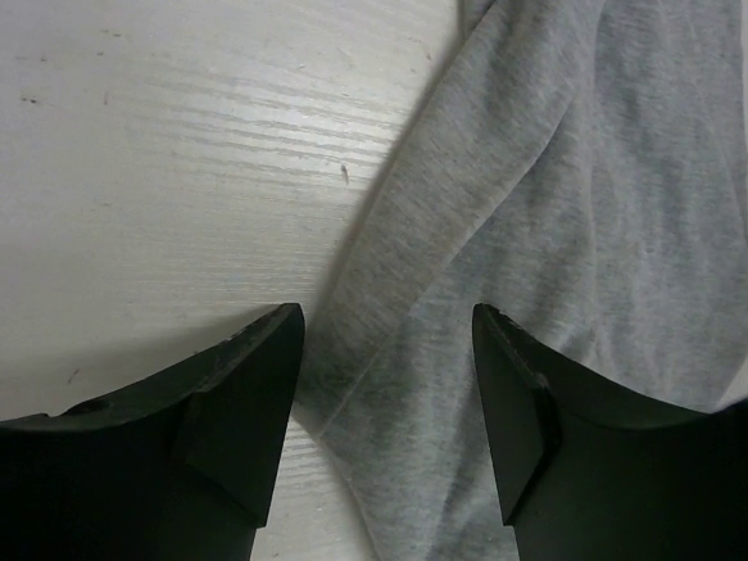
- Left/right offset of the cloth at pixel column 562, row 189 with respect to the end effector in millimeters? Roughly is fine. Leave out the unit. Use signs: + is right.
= 63
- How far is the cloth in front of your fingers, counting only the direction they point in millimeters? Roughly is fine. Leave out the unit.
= 52
